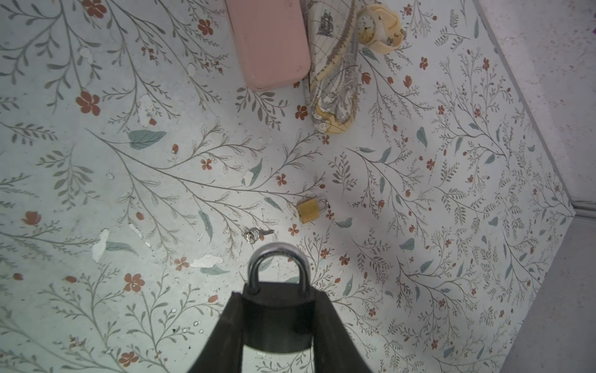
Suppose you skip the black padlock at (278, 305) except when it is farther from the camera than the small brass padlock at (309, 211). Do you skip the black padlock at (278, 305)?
Yes
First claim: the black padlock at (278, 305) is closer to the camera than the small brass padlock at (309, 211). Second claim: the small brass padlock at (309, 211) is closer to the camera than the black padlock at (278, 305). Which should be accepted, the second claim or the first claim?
The first claim
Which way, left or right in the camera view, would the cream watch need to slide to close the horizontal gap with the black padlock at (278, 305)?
Left
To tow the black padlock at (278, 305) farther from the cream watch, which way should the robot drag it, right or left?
Left
